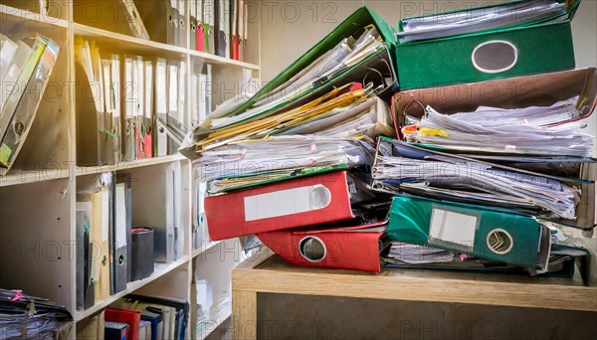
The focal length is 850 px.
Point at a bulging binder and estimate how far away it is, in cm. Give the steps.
Pixel: (283, 205)
Edge pixels: (207, 219), (364, 189)
Apparent span = √((364 - 207)² + (219 - 189)²) = 160 px
Real span ≈ 22.5 cm
Distance = focal length × real span / apparent span = 850 × 22.5 / 160 = 119.5 cm
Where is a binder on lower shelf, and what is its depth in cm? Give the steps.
Pixel: (119, 236)
Edge pixels: (118, 291), (121, 180)
Apparent span = √((121 - 118)² + (291 - 180)²) = 111 px
Real span ≈ 29.7 cm
Distance = focal length × real span / apparent span = 850 × 29.7 / 111 = 227.4 cm
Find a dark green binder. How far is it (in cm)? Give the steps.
Pixel: (327, 46)
Edge pixels: (230, 113), (383, 20)
Apparent span = √((383 - 230)² + (113 - 20)²) = 179 px
Real span ≈ 26.6 cm
Distance = focal length × real span / apparent span = 850 × 26.6 / 179 = 126.3 cm
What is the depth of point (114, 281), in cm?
223.4
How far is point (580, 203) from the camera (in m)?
1.119
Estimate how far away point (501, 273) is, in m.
1.162
